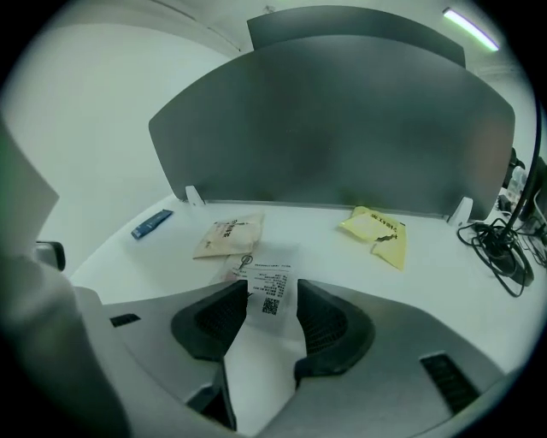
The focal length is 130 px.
Comparing the point at (161, 237) with the printed slip seen at (270, 281), the object at greater depth is the point at (161, 237).
Of the point at (242, 159) and the point at (345, 300), the one sitting further away is the point at (242, 159).
The distance from the point at (161, 237) to the printed slip seen at (270, 281) is 250 millimeters.
The estimated depth of the point at (274, 180) from the camera is 211 millimeters.
From where the picture was taken, the point at (228, 196) is about 264 millimeters away.
The distance between the lens and the point at (281, 115) is 145 millimeters.
distance from the point at (242, 159) to the point at (345, 300) is roughly 223 millimeters
